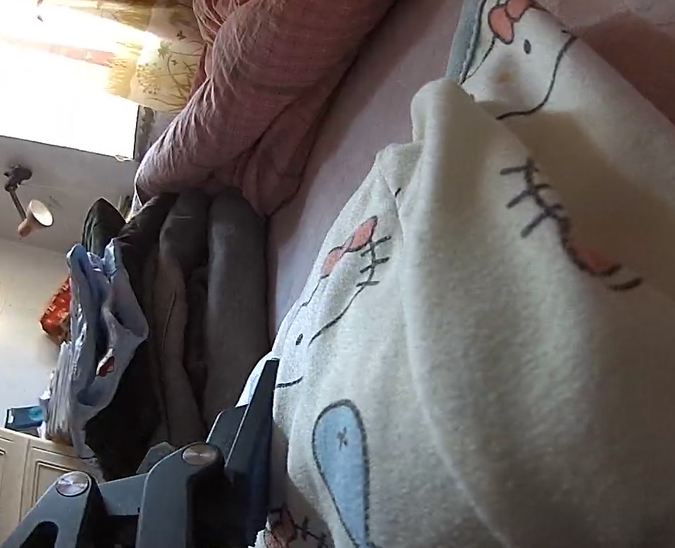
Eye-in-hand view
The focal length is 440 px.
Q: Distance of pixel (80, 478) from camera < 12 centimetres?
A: yes
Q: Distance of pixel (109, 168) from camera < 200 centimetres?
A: yes
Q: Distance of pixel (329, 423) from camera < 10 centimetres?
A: yes
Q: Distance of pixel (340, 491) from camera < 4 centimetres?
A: no
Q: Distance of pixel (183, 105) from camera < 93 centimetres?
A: no
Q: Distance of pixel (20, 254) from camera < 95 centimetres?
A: no
